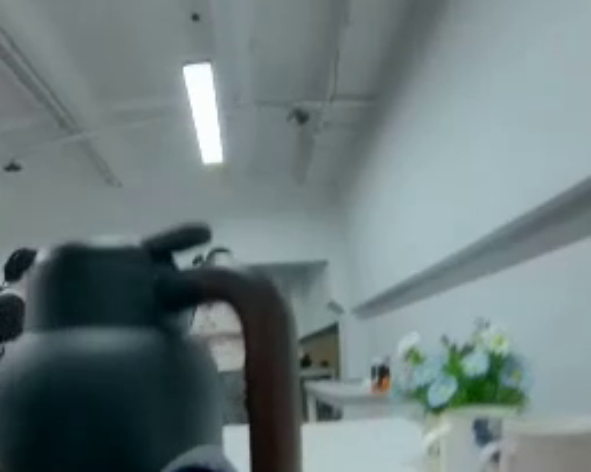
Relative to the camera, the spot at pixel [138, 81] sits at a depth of 3.2 metres.
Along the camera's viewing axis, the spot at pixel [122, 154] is 4.1 metres out.
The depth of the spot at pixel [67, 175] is 4.2 metres.
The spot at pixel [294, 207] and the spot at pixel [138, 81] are 2.4 metres apart.
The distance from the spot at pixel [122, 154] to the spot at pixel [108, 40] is 1.6 metres.
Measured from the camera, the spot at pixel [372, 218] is 3.6 metres away.
